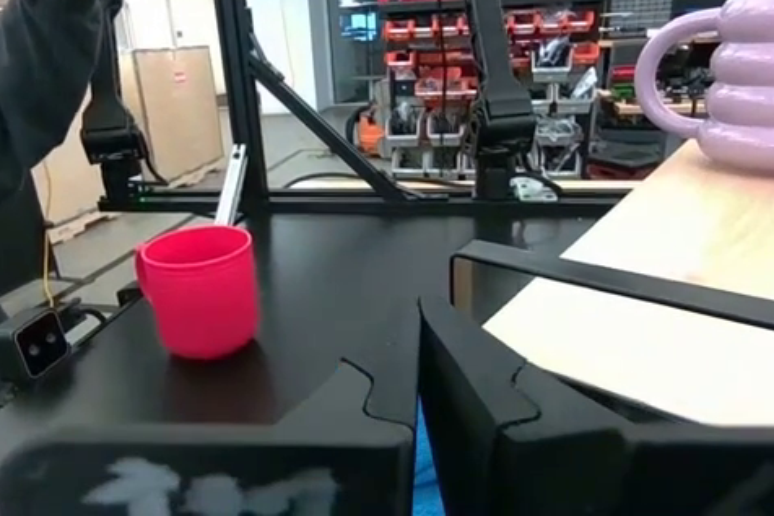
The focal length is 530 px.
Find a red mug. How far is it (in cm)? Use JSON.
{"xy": [199, 292], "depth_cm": 39.9}
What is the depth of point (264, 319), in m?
0.487
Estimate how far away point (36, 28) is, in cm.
48.4
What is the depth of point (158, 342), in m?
0.459
